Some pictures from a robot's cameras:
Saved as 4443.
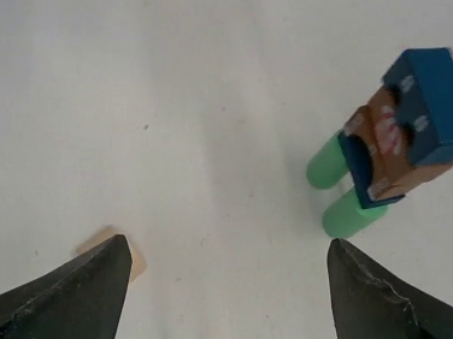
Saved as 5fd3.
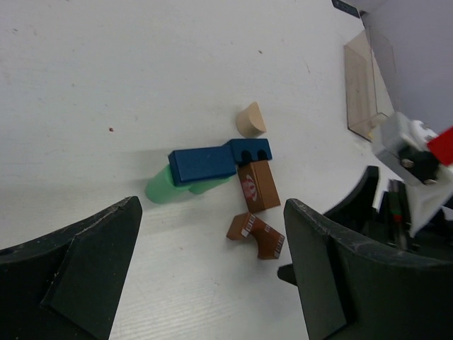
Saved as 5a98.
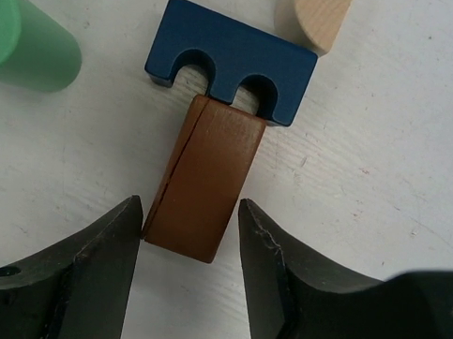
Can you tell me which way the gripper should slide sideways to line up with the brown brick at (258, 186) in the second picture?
Right.
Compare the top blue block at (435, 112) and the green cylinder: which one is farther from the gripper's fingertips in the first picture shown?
The green cylinder.
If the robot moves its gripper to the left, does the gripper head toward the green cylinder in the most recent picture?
Yes.
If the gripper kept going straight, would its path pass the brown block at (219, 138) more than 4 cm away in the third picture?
No.
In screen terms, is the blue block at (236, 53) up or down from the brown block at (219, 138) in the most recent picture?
Up.
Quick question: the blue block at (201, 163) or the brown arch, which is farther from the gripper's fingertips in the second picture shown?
The brown arch.
